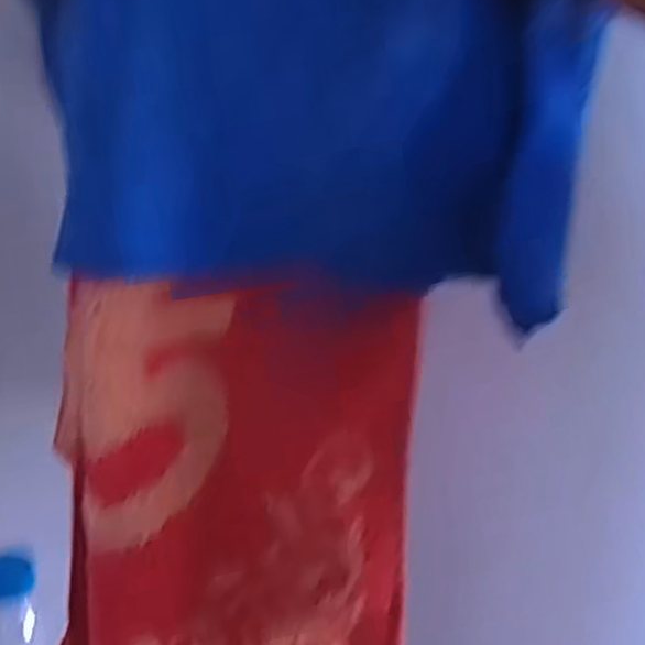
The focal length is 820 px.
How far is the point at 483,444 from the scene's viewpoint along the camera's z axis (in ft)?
2.560

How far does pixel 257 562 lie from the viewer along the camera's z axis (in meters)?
0.313

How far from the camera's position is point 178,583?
31.8cm

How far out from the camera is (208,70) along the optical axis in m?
0.240

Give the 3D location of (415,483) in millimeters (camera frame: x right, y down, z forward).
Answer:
(90, 156, 815)

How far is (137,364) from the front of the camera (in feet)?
0.910

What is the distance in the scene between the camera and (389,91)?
0.252m

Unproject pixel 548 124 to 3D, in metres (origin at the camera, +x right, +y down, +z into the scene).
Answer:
(0.068, -0.060, 0.247)

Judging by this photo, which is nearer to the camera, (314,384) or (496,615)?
(314,384)

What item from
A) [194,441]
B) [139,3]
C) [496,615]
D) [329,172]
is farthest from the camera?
[496,615]

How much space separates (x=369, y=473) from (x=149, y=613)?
104mm

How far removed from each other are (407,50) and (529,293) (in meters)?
0.083

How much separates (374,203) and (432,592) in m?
0.625

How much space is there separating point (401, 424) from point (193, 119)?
0.130 meters

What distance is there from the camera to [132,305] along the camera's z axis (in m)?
0.269

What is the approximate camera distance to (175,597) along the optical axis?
32.0 centimetres

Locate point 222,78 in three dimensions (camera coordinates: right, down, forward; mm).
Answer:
(-30, -74, 242)

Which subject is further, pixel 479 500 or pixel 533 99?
pixel 479 500

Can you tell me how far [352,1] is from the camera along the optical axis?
24.1 cm

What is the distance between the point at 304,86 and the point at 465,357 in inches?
22.03

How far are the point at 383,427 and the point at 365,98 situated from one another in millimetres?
116

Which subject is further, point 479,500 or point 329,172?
point 479,500

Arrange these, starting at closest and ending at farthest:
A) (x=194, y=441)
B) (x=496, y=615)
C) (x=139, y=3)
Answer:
(x=139, y=3) → (x=194, y=441) → (x=496, y=615)
